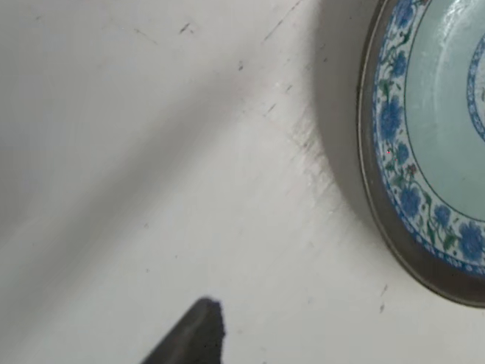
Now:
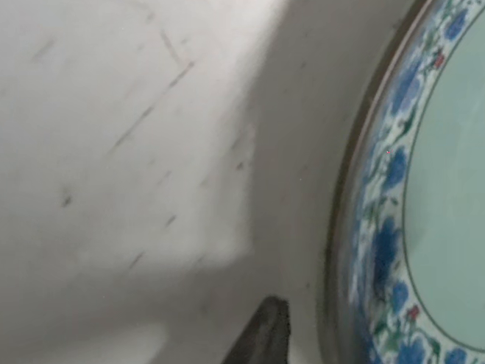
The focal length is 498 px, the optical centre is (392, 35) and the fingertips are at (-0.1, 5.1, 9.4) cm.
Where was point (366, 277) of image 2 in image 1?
[381, 129]
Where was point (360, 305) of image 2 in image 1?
[377, 144]
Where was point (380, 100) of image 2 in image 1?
[386, 10]
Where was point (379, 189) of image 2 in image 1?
[388, 74]
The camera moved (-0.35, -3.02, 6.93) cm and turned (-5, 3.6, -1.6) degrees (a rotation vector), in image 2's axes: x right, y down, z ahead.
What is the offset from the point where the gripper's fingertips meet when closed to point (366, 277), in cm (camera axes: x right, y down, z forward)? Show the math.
Match in image 1: (381, 129)
Lens distortion: small
With the camera's turn undone = (381, 129) rotated by (5, -3.6, 1.6) degrees = (348, 84)
Disparity in y = 84 - 277 = -193 px
Pixels from centre = 84 - 35 = 49 px
Depth = (focal length × move down - pixels from centre × move ahead) / disparity = (498 × (-3.02) - 49 × 6.93) / (-193) = (-1503.96 - 339.57) / (-193) = -1843.53 / (-193) = 9.6 cm
Right of the camera ≈ -0.5 cm
Down from the camera ≈ 4.3 cm
From the fingertips = (right, down, depth) - fingertips = (-0.5, 4.3, 9.6) - (-0.1, 5.1, 9.4) = (-0.4, -0.8, 0.2) cm
Would closing now pinch that exact spot? yes
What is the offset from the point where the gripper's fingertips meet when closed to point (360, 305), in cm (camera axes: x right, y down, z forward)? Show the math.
Match in image 1: (377, 144)
Lens distortion: small
With the camera's turn undone = (377, 144) rotated by (5, -3.6, 1.6) degrees = (344, 99)
Disparity in y = 99 - 305 = -206 px
Pixels from centre = 99 - 35 = 64 px
Depth = (focal length × move down - pixels from centre × move ahead) / disparity = (498 × (-3.02) - 64 × 6.93) / (-206) = (-1503.96 - 443.52) / (-206) = -1947.48 / (-206) = 9.5 cm
Right of the camera ≈ -0.6 cm
Down from the camera ≈ 4.8 cm
From the fingertips = (right, down, depth) - fingertips = (-0.6, 4.8, 9.5) - (-0.1, 5.1, 9.4) = (-0.5, -0.3, 0.1) cm
Would closing now pinch that exact spot? yes
